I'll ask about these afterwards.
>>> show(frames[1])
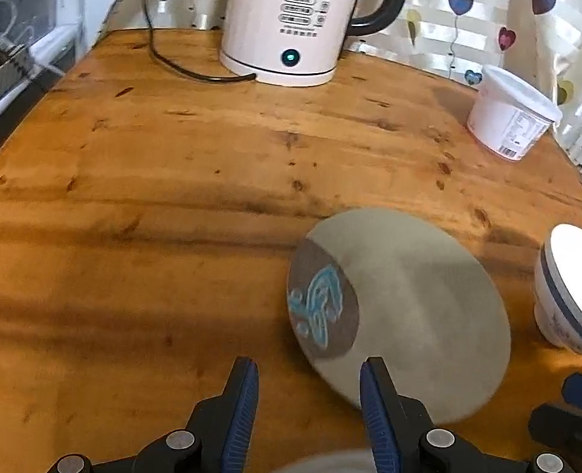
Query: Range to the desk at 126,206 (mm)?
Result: Approx. 242mm.
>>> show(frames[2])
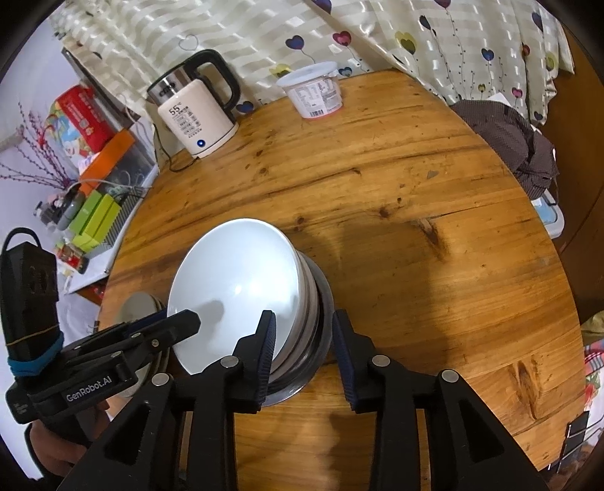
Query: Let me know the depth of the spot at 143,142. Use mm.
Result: Approx. 657mm.
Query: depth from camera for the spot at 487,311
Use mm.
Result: Approx. 132mm.
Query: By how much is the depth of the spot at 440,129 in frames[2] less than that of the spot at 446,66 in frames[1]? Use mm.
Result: 349mm.
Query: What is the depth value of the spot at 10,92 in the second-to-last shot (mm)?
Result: Approx. 336mm.
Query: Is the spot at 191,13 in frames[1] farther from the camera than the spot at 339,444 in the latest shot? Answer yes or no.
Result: Yes.
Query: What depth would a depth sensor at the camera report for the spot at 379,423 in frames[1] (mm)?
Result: Approx. 83mm.
